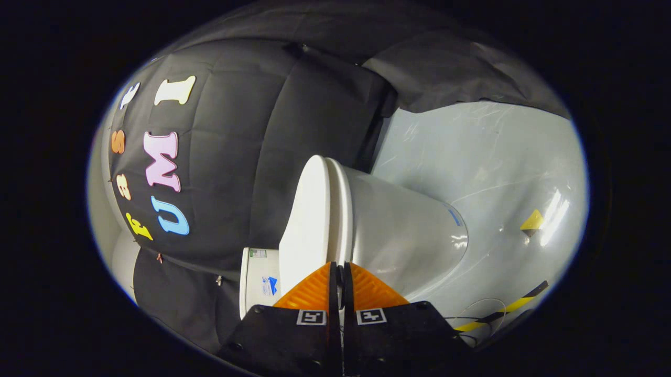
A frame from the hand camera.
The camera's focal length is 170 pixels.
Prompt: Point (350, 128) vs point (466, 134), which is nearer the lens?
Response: point (466, 134)

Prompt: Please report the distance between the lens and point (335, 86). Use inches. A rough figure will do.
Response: 26 in

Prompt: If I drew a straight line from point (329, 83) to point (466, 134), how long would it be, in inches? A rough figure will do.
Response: 26 in

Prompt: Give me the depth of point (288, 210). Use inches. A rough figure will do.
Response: 38 in

